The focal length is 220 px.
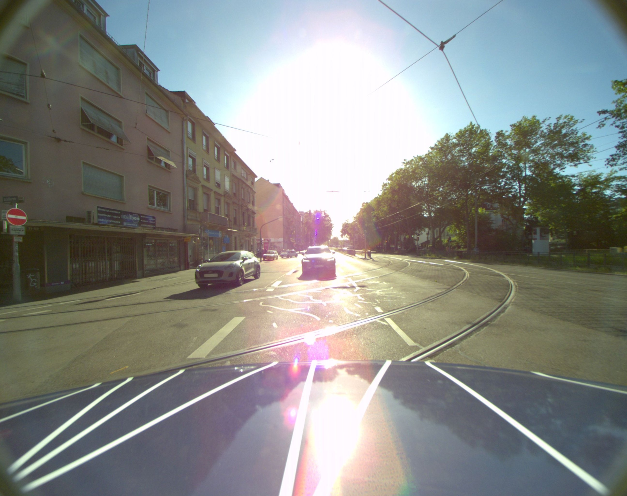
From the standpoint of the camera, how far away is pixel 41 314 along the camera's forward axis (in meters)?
6.29

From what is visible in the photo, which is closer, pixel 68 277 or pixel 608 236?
pixel 68 277

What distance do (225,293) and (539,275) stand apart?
14010 millimetres

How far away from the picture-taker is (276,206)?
64.3m

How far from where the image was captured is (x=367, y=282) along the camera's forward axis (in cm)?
966

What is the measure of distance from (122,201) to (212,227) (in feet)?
33.5

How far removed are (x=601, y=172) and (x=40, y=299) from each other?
67.1 m

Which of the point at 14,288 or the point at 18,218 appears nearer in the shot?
the point at 18,218

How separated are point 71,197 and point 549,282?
2087cm

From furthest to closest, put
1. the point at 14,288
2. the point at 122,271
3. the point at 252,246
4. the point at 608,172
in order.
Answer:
the point at 608,172
the point at 252,246
the point at 122,271
the point at 14,288

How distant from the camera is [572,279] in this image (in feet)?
29.6

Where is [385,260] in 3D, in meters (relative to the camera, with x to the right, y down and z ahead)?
(7.12, 1.04, 22.02)

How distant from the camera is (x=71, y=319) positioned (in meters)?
5.58

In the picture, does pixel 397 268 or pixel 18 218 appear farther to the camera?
pixel 397 268

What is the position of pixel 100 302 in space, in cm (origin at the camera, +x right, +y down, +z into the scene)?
(-771, 187, 791)

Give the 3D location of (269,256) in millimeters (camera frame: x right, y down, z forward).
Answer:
(-6629, 864, 32348)

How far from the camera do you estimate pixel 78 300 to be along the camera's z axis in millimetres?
8536

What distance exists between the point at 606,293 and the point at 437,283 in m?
4.45

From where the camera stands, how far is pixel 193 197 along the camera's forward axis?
19.9 meters

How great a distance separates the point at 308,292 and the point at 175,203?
14.9m

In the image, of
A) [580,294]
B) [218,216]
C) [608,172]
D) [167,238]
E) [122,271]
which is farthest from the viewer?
[608,172]

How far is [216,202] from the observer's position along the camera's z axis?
79.1 feet

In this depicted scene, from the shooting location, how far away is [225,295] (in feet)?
26.1
